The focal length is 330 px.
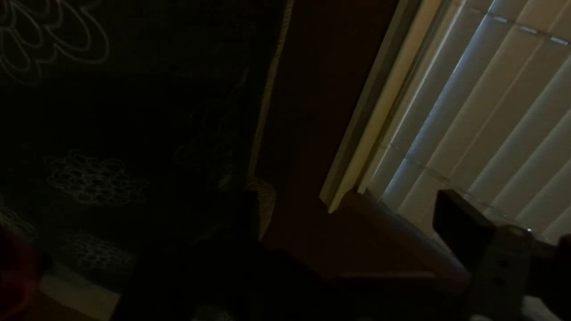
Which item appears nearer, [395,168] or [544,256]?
[544,256]

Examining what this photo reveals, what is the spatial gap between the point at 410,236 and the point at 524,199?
8.80 inches

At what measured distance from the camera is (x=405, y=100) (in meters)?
0.615

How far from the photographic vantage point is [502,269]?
0.293ft

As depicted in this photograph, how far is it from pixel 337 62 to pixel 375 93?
0.297 feet

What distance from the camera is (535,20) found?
18.68 inches

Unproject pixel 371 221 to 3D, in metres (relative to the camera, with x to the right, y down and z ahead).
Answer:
(0.185, 0.130, 0.719)

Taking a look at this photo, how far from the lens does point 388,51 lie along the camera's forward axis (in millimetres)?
564

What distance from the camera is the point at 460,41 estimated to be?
0.549m

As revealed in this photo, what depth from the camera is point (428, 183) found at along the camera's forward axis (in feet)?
2.141

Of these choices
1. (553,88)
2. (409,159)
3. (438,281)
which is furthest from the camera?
(409,159)

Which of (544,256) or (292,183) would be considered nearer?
(544,256)

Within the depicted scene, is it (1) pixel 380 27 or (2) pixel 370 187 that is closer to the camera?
(1) pixel 380 27

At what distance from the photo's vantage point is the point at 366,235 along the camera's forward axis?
2.411 feet

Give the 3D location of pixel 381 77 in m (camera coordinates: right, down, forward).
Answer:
(0.167, -0.152, 0.585)

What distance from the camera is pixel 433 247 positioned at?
678mm

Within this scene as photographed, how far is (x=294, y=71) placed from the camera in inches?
25.09

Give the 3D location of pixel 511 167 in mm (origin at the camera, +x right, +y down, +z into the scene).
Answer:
(374, 9, 548)

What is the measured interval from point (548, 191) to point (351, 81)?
36.8 cm

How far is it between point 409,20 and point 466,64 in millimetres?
123

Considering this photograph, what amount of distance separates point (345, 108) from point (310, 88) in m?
0.080

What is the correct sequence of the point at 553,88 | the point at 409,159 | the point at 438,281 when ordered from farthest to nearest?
the point at 409,159 → the point at 553,88 → the point at 438,281

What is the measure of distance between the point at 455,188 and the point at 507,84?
7.98 inches
